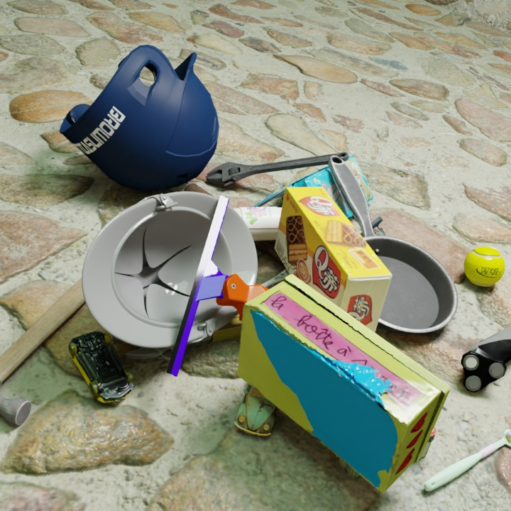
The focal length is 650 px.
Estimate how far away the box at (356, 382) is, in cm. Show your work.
Edge pixels: (245, 304), (427, 450)
Real size ~ 24.7 cm
Apparent size = sqrt((427 - 245)**2 + (450 - 304)**2) = 233 px
Depth = focal length * real size / apparent size = 650 * 24.7 / 233 = 68.9 cm
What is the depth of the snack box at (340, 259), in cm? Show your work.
Edge pixels: (282, 200), (378, 319)
Real size ~ 20.9 cm
Apparent size = sqrt((378 - 282)**2 + (319 - 200)**2) = 153 px
Depth = focal length * real size / apparent size = 650 * 20.9 / 153 = 88.8 cm
